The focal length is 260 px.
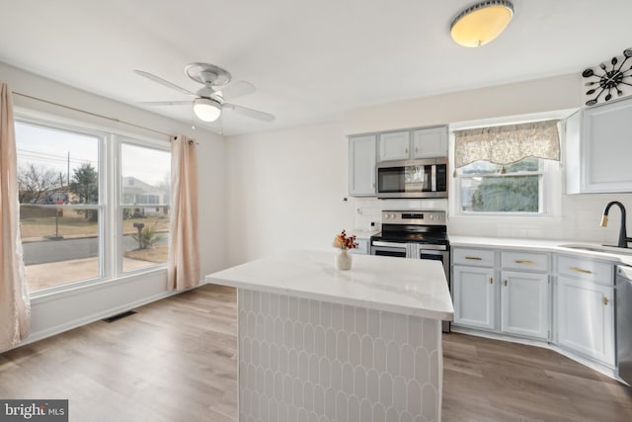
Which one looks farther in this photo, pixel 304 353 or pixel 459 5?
pixel 459 5

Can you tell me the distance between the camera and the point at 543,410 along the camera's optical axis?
1.67m

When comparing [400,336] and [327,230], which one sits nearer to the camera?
[400,336]

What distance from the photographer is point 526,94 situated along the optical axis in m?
2.66

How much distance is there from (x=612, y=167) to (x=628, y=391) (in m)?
1.75

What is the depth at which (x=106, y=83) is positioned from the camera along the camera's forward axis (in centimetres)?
269

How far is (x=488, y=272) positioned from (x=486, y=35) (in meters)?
2.05

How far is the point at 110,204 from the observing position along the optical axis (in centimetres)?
317

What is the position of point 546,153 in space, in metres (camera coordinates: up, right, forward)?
(0.61, 2.47, 2.74)

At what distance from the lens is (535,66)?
2.39m

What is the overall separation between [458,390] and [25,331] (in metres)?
3.75

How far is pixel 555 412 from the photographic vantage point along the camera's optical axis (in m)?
1.65

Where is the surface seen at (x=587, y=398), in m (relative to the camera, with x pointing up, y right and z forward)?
(-1.29, 1.87, 1.76)

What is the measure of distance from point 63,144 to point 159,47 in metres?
1.78

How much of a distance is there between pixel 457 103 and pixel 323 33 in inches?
73.3

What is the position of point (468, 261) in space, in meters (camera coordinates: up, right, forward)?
(-0.52, 1.56, 2.63)

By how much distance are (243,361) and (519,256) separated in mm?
2611

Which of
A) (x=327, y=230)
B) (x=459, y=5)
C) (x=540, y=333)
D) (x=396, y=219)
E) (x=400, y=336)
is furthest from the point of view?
(x=327, y=230)

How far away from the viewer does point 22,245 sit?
2.45m

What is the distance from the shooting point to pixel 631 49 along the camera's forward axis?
209cm

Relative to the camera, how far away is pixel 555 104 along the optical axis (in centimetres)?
256

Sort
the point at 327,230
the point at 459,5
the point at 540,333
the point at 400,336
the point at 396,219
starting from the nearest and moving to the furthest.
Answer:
the point at 400,336 < the point at 459,5 < the point at 540,333 < the point at 396,219 < the point at 327,230
